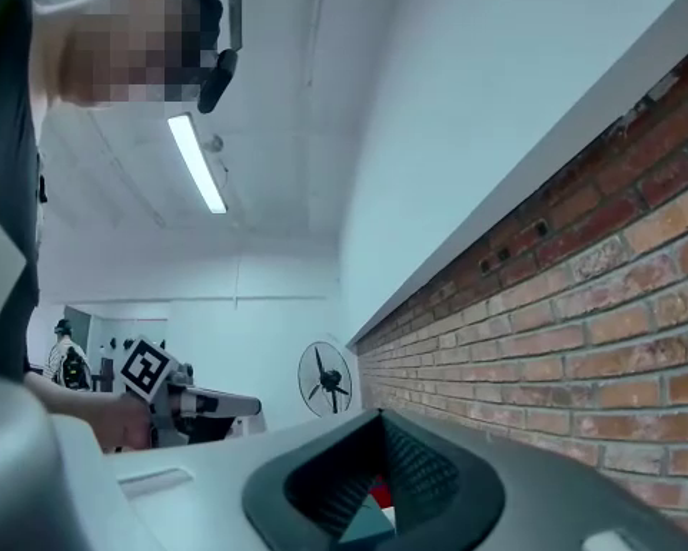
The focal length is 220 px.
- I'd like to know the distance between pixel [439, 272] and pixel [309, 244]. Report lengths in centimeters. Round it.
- about 276cm
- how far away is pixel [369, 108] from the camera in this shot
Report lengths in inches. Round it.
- about 56in
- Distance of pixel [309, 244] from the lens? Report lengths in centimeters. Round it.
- about 334cm
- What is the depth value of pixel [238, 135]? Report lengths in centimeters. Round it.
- about 191cm
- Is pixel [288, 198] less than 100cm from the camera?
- no
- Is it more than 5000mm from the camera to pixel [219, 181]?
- no
